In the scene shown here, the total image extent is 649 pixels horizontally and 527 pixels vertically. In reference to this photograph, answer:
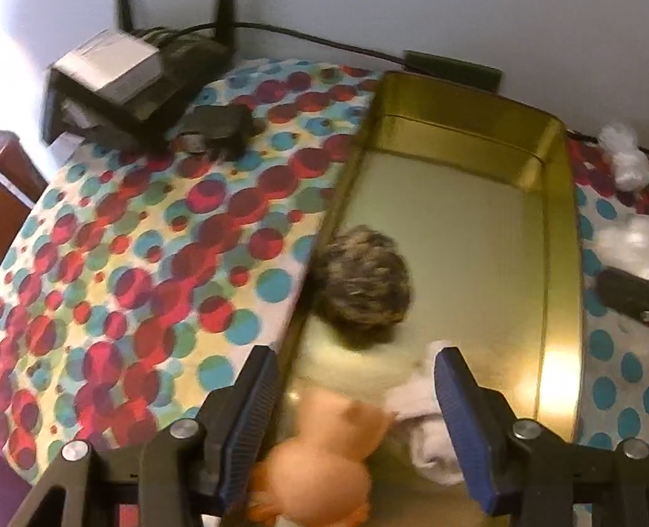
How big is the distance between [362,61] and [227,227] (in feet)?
0.732

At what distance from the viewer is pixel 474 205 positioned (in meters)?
0.266

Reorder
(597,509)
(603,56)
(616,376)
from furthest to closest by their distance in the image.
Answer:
(603,56) → (616,376) → (597,509)

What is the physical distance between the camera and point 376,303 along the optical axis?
0.624 ft

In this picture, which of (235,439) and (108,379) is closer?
(235,439)

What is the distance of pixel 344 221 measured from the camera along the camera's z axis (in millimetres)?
260

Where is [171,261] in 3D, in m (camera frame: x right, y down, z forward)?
(-0.108, 0.000, 0.255)

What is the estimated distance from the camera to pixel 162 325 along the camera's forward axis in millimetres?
234

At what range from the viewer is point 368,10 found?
30.4 centimetres

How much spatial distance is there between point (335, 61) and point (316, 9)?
60 millimetres

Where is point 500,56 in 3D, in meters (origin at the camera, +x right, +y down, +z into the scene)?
(0.165, -0.198, 0.300)

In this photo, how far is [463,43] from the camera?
30.4cm

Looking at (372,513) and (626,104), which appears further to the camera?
(626,104)

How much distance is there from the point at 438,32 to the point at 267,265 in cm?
26.5

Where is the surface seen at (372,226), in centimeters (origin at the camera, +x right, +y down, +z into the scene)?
(3.2, -2.5, 25.9)

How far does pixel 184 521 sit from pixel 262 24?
16.31 inches

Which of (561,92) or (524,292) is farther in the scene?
(561,92)

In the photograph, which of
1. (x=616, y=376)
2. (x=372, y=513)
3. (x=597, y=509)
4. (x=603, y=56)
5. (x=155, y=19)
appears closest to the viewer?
(x=597, y=509)

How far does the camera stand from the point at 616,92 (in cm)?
27.2

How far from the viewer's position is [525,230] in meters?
0.255

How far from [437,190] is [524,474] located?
0.779 ft

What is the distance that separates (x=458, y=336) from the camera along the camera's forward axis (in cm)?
22.1

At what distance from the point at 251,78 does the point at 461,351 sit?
29.9 centimetres
